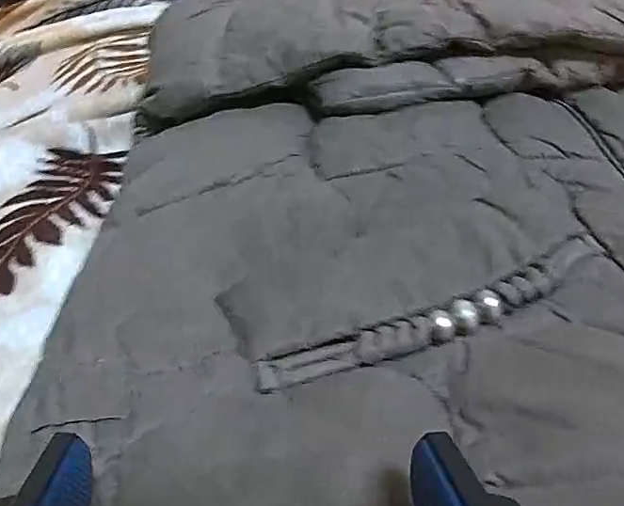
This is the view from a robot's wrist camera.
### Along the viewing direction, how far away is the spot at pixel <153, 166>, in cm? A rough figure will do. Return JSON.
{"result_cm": 27}

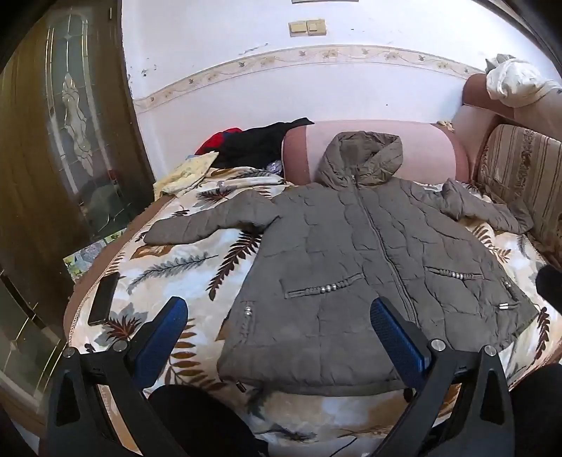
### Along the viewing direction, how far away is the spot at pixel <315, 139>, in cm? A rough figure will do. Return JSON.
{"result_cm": 75}

